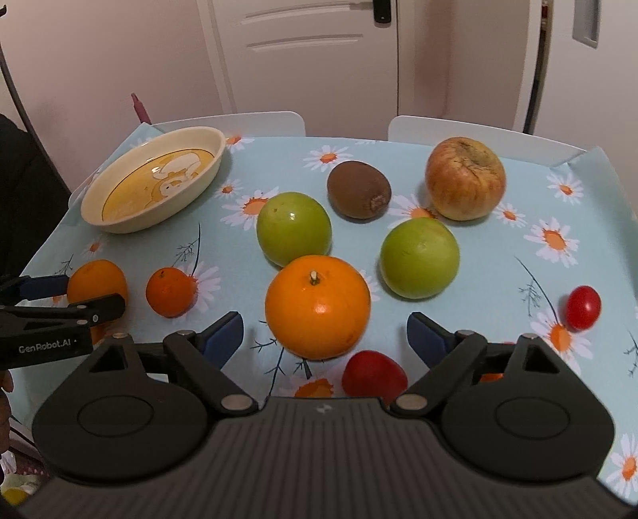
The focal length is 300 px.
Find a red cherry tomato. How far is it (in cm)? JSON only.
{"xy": [371, 373], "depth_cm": 14.1}
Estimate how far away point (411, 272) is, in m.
0.172
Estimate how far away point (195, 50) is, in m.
0.979
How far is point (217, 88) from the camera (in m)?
1.187
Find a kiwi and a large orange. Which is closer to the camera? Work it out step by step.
Kiwi: pixel (359, 193), depth ~ 23.3 cm
Large orange: pixel (318, 300), depth ~ 14.9 cm
Compare the depths: 14.9 < 23.3
Closer: large orange
